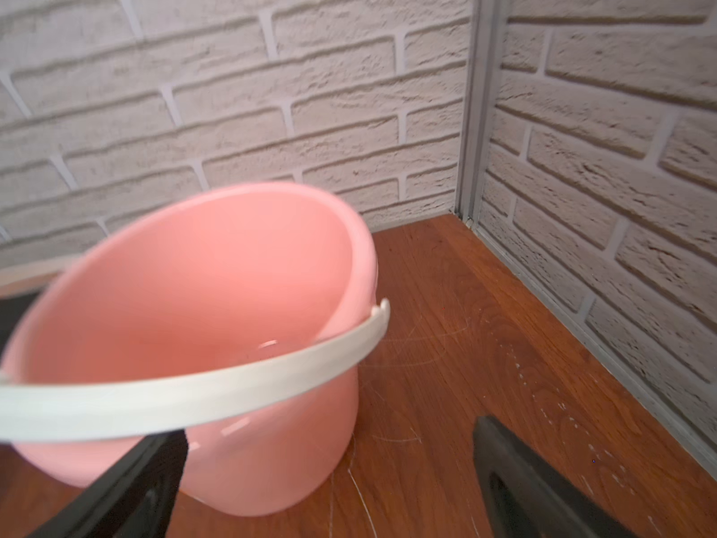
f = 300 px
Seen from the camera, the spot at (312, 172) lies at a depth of 488 mm.
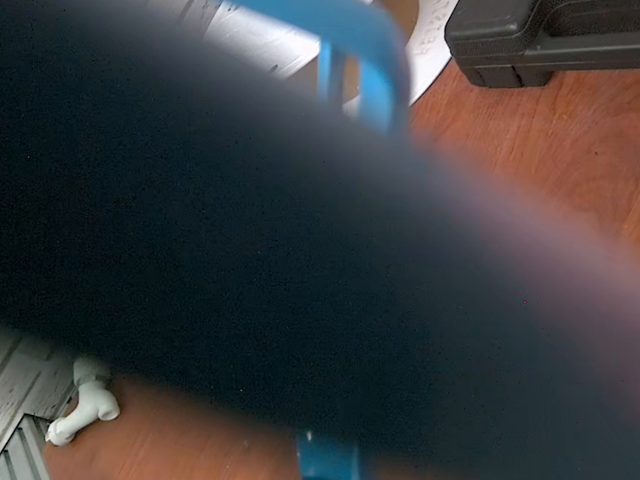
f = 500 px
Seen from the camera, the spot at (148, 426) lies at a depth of 497 mm.
